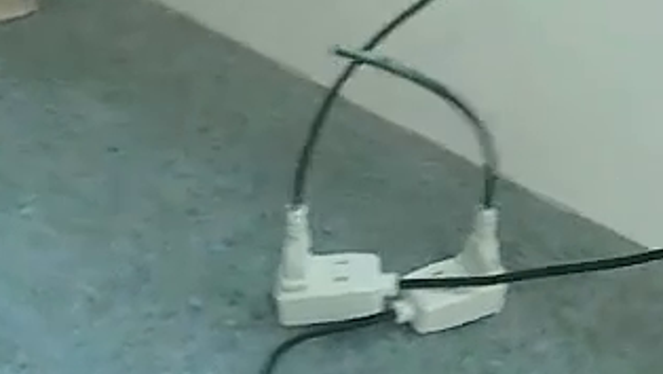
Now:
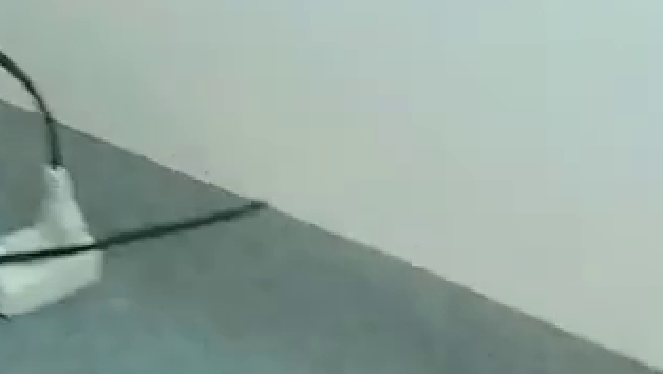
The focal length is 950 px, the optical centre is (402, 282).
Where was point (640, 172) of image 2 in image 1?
out of view
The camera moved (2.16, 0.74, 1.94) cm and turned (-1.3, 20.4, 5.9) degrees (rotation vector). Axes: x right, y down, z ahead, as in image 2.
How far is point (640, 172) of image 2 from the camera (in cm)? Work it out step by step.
Same point in image 1: out of view, so can't triangulate
Depth ≈ 45.8 cm
